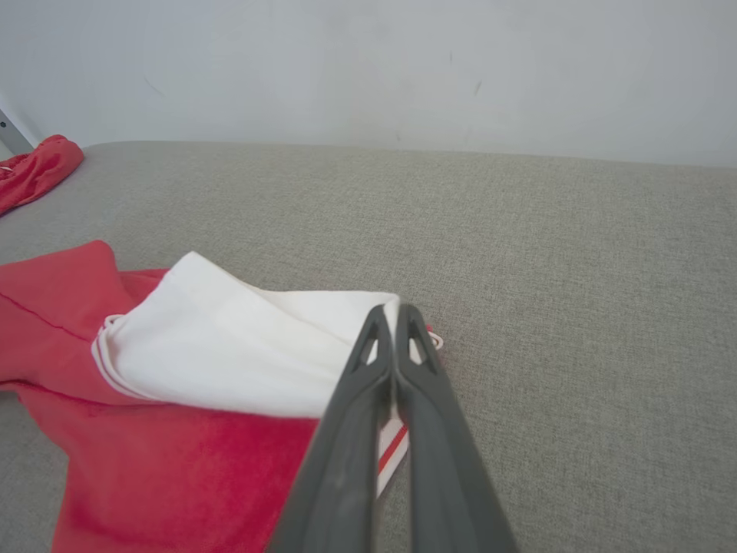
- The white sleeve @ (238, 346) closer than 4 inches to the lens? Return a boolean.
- false
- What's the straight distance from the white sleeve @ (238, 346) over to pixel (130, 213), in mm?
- Estimated: 292 millimeters.
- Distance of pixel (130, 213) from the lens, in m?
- The depth is 0.362 meters.
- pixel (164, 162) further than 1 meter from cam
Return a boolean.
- false
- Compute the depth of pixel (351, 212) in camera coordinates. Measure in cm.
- It's 29.6 centimeters away.
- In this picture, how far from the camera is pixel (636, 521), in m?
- Somewhere near 0.130 meters.
